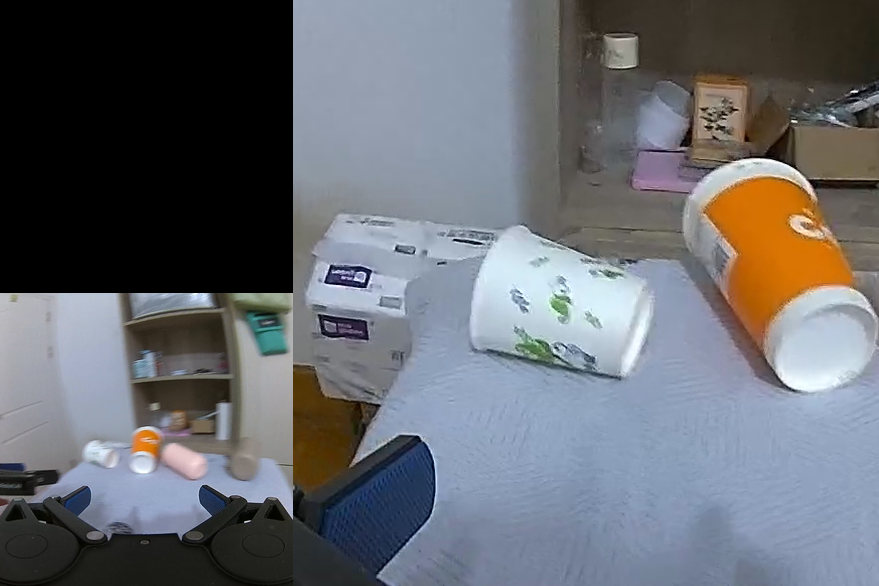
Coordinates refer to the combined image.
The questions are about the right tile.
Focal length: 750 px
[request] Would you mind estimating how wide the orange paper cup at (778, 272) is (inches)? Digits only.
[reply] 2.7
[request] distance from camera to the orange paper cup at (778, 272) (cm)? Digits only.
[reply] 38.4
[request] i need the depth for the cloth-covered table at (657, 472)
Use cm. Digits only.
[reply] 32.8
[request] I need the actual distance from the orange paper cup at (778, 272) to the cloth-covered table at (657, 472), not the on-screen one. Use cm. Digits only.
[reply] 12.2
